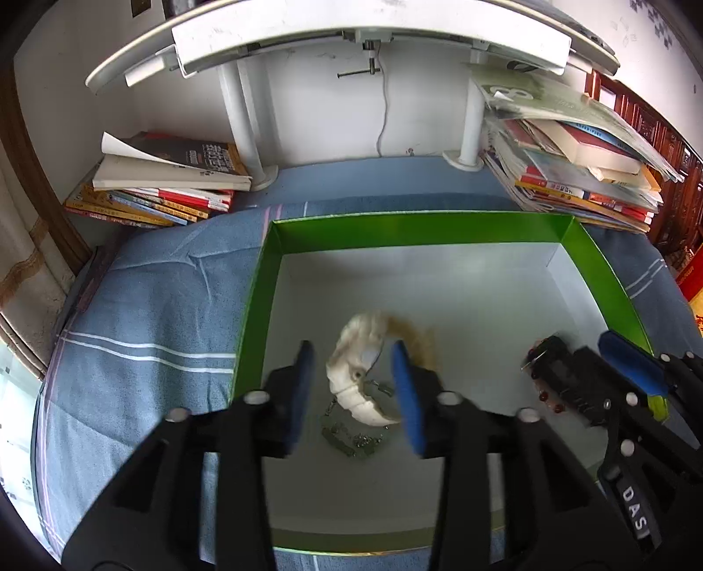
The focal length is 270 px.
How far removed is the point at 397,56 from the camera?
0.304 meters

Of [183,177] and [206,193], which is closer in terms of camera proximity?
[183,177]

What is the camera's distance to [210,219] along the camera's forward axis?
0.315m

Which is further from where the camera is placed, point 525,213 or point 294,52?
point 294,52

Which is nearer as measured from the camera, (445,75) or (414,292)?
(414,292)

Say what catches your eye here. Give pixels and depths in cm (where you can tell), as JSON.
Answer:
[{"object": "green-walled box", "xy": [418, 226], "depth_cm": 20.1}, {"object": "blurred white beaded bracelet", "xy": [352, 352]}, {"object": "silver chain", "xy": [352, 435]}]

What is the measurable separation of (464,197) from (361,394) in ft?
0.980

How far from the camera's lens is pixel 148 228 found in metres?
0.325

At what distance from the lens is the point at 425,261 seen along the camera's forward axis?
22.7 centimetres

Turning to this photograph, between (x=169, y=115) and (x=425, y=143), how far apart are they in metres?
0.462

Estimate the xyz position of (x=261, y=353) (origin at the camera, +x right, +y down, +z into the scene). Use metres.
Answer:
(-0.056, 0.046, 0.156)

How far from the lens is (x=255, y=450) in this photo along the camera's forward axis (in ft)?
0.185

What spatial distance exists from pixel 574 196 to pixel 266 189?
1.469ft

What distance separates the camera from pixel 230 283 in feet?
0.835

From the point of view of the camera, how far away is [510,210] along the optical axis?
311mm

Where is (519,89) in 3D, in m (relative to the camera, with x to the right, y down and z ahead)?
(0.165, -0.185, 0.176)

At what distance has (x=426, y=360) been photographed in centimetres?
18.3

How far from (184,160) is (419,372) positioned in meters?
0.376
